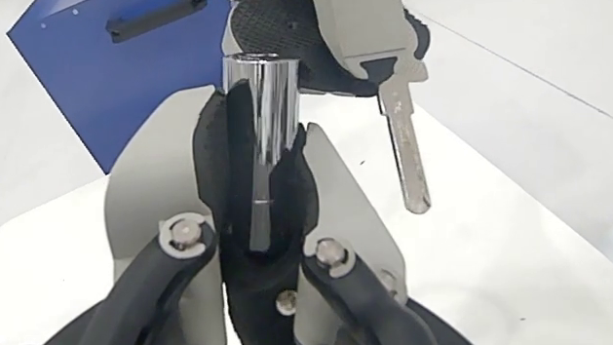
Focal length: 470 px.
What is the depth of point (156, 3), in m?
0.64
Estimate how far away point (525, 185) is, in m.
1.20
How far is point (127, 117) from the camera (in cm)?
71.3
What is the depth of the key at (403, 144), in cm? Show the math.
Physical size: about 3.7 cm
Edge pixels: (391, 78), (416, 214)
Apparent size = sqrt((416 - 391)^2 + (214 - 78)^2) = 138 px
Distance = focal length * physical size / apparent size = 470 * 3.7 / 138 = 12.6 cm
